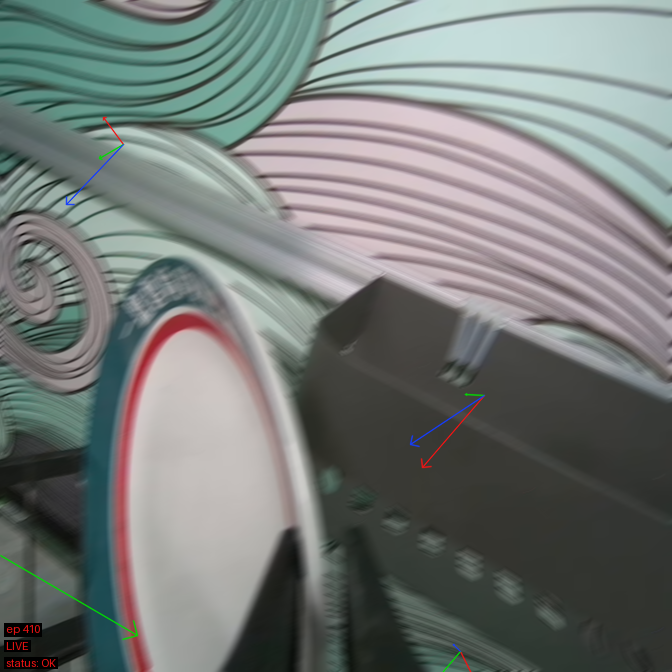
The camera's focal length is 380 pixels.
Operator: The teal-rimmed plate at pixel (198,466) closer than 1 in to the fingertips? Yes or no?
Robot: No
